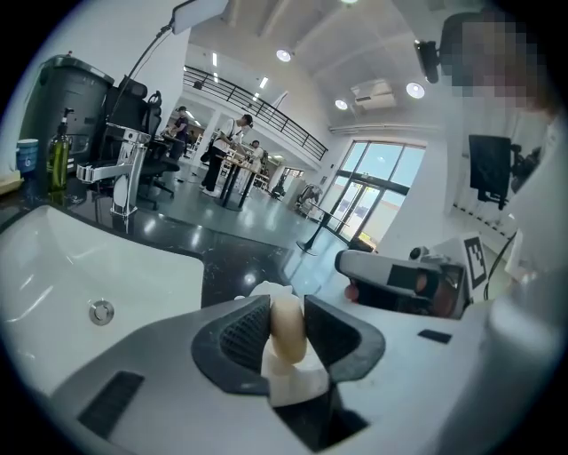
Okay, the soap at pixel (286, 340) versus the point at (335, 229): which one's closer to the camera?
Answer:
The soap at pixel (286, 340) is closer.
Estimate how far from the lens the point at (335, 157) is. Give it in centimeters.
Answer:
Depth: 543.8 centimeters.
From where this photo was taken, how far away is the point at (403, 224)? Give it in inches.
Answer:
About 113.3 inches from the camera.
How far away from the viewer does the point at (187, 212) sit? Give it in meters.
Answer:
Roughly 1.361 meters from the viewpoint.
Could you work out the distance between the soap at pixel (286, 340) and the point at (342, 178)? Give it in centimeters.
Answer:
approx 615.2 centimeters
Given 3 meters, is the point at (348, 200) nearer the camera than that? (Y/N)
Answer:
N.
